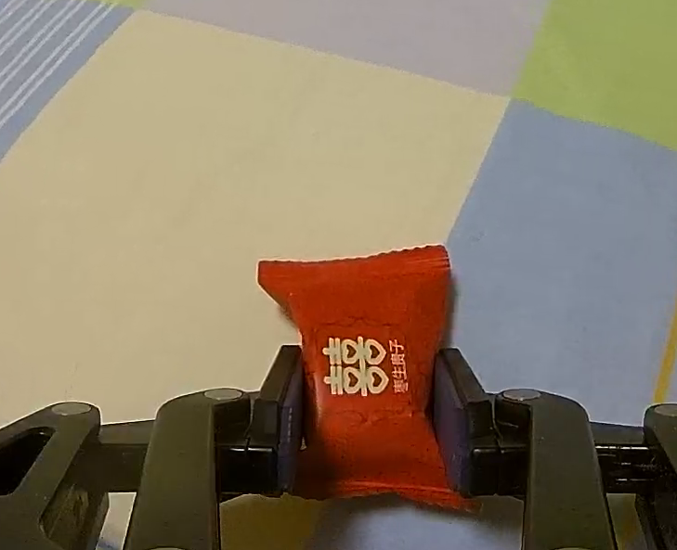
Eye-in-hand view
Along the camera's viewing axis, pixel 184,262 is 19.3 centimetres out.
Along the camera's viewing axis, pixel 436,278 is 16.4 centimetres out.
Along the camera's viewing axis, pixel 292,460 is 11.1 centimetres out.
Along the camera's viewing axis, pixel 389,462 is 12.8 centimetres out.
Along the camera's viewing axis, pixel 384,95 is 22.0 centimetres out.
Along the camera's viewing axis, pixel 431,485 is 12.9 centimetres out.
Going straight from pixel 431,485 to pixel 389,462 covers 1.0 centimetres.
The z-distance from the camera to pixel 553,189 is 19.9 centimetres.
